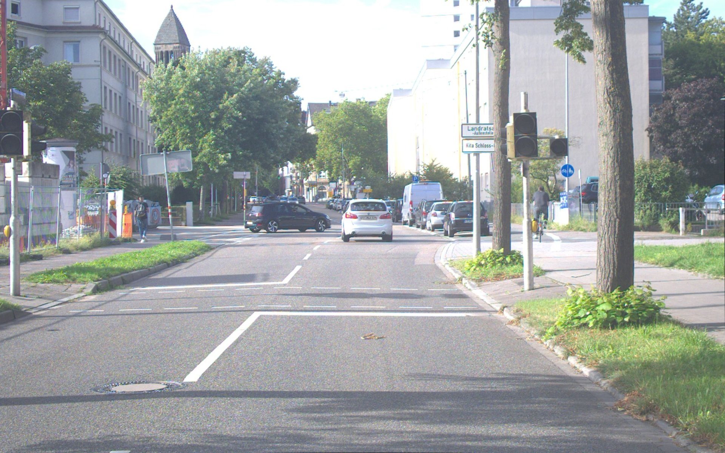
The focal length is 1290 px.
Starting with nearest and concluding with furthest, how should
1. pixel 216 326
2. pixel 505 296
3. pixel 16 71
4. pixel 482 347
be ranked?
pixel 482 347 → pixel 216 326 → pixel 505 296 → pixel 16 71

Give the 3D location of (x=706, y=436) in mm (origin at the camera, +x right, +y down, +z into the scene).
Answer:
(2229, 1369, 8328)

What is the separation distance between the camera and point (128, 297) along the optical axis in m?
23.6

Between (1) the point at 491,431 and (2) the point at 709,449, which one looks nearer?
(2) the point at 709,449

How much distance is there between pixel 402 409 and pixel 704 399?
2.26 metres

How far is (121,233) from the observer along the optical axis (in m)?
46.0

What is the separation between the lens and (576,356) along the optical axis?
12844mm

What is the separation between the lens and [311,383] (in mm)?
11312

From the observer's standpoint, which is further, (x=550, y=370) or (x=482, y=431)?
(x=550, y=370)

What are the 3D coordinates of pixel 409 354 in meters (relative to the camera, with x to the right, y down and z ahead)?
(0.53, 1.42, 13.94)

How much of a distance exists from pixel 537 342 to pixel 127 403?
237 inches

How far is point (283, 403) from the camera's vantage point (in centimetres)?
1018

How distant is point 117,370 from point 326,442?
175 inches

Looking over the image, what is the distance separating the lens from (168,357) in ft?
44.0

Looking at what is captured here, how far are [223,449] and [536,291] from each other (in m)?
13.7

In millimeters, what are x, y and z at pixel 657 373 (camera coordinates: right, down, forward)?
(2526, 1277, 10979)

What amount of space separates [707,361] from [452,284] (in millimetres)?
14898

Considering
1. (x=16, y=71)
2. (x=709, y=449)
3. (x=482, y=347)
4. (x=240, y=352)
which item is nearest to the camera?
(x=709, y=449)

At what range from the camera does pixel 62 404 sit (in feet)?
33.7

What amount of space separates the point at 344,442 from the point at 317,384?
277 cm

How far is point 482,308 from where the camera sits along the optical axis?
2017 cm

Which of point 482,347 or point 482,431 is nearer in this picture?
point 482,431

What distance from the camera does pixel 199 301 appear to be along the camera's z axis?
2187 cm
